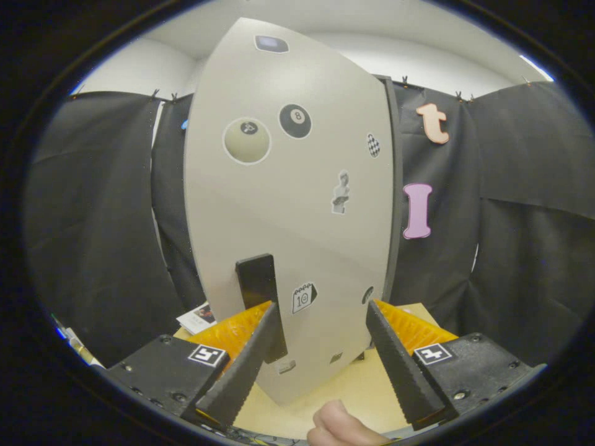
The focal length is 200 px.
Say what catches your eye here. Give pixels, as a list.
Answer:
- pale desk (347, 390)
- dark handle (257, 285)

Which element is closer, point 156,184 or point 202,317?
point 202,317

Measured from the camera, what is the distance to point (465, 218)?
826mm

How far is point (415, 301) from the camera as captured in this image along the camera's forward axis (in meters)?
0.96

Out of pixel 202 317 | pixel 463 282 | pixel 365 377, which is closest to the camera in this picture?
pixel 365 377

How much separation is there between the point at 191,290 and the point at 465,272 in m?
1.66

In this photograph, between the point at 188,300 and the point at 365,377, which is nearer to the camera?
the point at 365,377

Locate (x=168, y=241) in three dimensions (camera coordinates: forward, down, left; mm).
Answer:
(1013, 116, 759)

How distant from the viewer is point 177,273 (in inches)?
40.20

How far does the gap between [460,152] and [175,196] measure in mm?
1585

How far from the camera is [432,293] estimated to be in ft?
3.06

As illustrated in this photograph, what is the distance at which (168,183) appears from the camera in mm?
974

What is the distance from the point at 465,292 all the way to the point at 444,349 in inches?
52.67

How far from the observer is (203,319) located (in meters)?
0.60

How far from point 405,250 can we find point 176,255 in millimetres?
1271

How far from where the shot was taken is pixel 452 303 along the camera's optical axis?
2.969 ft

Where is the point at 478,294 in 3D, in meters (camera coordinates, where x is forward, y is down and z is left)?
(0.751, 0.470, -1.043)

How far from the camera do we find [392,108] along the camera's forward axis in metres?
0.34
